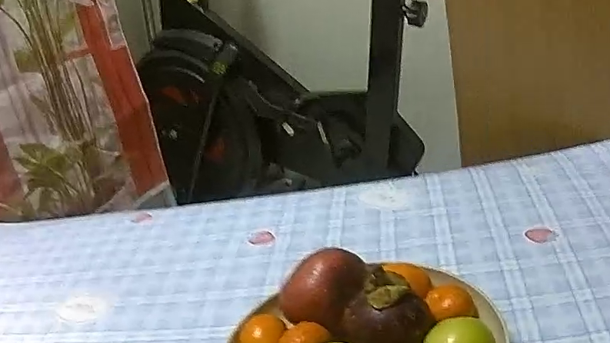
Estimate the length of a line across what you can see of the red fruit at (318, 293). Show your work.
Actual size ≈ 5.9 cm
Edges: (301, 321), (345, 250)
Apparent size = sqrt((345 - 301)^2 + (321 - 250)^2) = 84 px
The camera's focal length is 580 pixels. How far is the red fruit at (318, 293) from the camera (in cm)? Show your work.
Depth = focal length * actual size / apparent size = 580 * 5.9 / 84 = 40.7 cm
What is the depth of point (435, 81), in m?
1.344
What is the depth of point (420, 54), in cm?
132.5
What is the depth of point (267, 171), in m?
1.484
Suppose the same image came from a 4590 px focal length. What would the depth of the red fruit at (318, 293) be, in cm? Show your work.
Depth = focal length * actual size / apparent size = 4590 * 5.9 / 84 = 322.4 cm
